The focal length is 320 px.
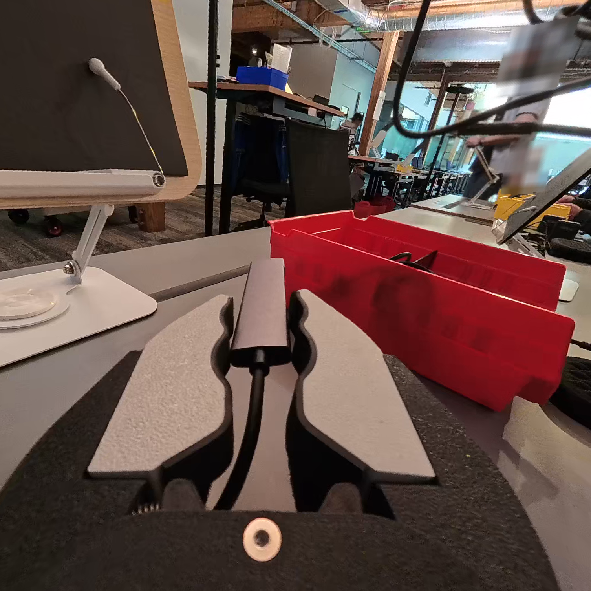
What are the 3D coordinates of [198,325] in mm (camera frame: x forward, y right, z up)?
(102, -33, -10)

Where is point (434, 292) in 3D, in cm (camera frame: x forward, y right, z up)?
(28.5, 11.7, 0.1)

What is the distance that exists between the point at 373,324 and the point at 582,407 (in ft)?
0.629

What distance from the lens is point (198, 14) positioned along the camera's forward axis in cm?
470.1

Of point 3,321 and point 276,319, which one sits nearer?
point 276,319

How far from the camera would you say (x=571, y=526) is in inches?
8.00

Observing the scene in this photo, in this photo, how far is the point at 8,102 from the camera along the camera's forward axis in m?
0.197

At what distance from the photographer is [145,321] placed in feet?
1.044

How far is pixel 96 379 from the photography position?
23.3cm

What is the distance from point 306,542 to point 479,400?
0.301 metres

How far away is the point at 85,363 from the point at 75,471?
0.233 m

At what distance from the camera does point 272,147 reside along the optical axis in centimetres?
310.9

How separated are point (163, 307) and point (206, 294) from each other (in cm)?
6.5

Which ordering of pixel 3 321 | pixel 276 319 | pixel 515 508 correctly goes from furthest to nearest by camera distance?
pixel 3 321, pixel 276 319, pixel 515 508

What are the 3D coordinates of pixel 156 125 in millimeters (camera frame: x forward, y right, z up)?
(290, -129, 155)

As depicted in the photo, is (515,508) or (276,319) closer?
(515,508)

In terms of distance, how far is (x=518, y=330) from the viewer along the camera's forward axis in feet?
0.847

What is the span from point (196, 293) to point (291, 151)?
109.6 cm

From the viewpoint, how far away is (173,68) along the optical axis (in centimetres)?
31.0

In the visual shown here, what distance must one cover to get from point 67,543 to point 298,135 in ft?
4.834

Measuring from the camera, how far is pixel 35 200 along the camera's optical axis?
0.206m

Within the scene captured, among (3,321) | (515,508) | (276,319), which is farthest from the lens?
(3,321)
